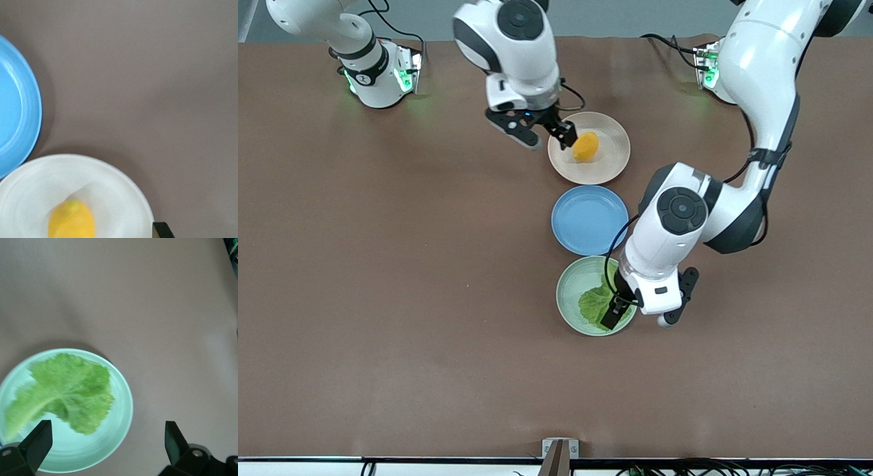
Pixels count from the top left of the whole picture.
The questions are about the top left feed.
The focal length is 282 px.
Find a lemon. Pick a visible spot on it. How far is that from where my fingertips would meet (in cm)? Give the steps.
Where the fingertips would meet: at (69, 228), depth ≈ 16.4 cm
Lemon: at (71, 234), depth ≈ 32.5 cm
Ahead = object depth - fingertip depth = 32.5 - 16.4 = 16.1 cm
Right of the fingertips ≈ -0.9 cm
Down from the fingertips ≈ 6.6 cm
Distance = √(ahead² + right² + down²) = √(16.1² + (-0.9)² + 6.6²) = 17.4 cm
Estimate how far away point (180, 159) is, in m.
0.374
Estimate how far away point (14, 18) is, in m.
0.333
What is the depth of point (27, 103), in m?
0.340
